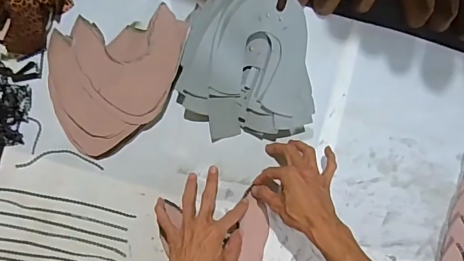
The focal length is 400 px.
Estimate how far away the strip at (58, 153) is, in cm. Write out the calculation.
Opposite edges: (14, 165), (103, 167)
True span ≈ 13.9 cm
Span in the image = sqrt((103 - 14)^2 + (167 - 165)^2) = 89 px
Distance = focal length * true span / span in the image = 400 * 13.9 / 89 = 62.5 cm
